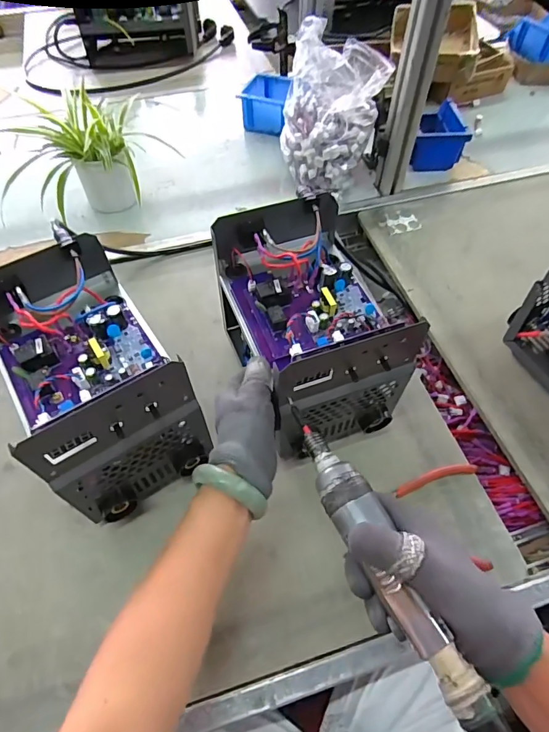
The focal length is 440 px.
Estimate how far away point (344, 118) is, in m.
0.685
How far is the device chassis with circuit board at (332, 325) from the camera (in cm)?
50.3
